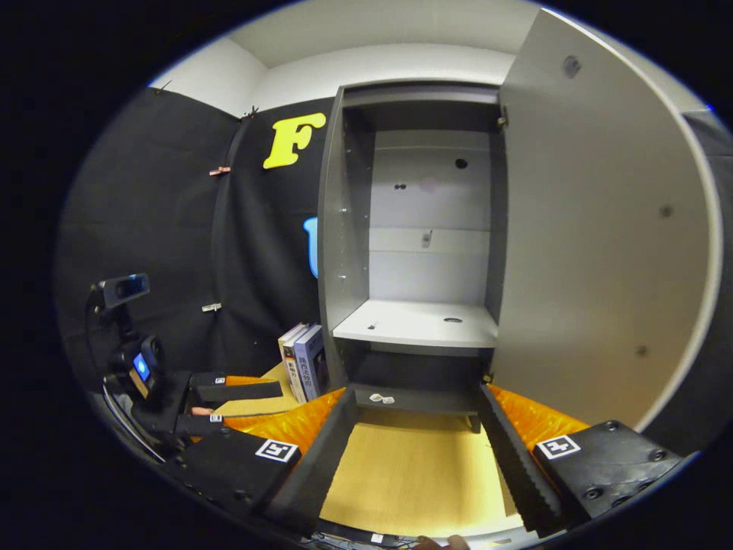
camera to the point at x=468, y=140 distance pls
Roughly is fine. roughly 56 centimeters
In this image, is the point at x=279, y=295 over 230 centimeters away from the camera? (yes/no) no
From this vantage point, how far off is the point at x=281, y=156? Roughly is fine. roughly 88 centimeters
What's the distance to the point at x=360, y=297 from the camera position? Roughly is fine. roughly 59 centimeters
